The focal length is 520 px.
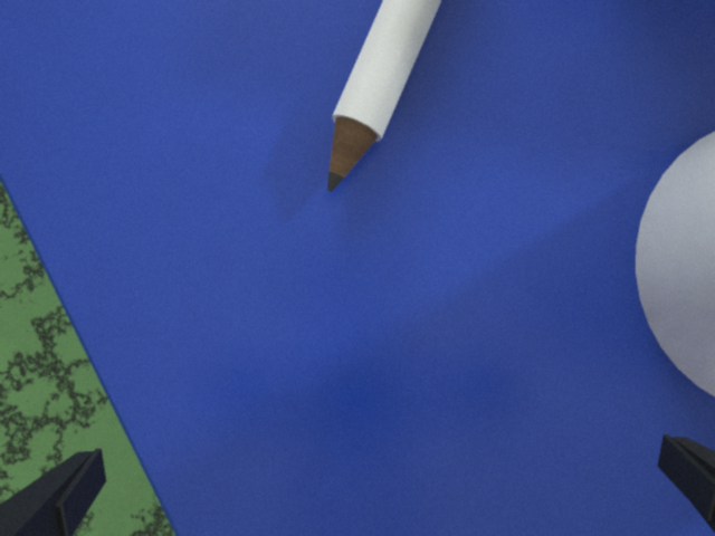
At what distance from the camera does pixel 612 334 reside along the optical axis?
15.5 centimetres

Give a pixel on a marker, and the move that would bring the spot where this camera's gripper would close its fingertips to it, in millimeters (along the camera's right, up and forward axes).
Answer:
[378, 80], offset (0, 87, 40)

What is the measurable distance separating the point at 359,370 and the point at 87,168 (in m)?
0.10

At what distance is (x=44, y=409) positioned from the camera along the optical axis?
2.461 ft

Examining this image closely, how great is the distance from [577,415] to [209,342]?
0.11m

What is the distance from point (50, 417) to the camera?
2.460 ft

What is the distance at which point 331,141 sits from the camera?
0.15m

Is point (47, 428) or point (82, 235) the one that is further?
point (47, 428)

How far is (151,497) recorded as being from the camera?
750 millimetres

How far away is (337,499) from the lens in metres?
0.15

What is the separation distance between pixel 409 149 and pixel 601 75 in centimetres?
6.3

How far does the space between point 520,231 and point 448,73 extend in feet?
0.17

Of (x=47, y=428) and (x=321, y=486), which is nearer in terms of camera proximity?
(x=321, y=486)

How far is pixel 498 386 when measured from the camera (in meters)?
0.15

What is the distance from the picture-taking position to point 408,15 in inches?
5.56

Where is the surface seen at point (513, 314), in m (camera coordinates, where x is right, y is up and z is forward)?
(0.046, -0.014, 0.154)

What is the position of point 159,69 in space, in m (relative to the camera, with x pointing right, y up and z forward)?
(-0.059, 0.059, 0.154)
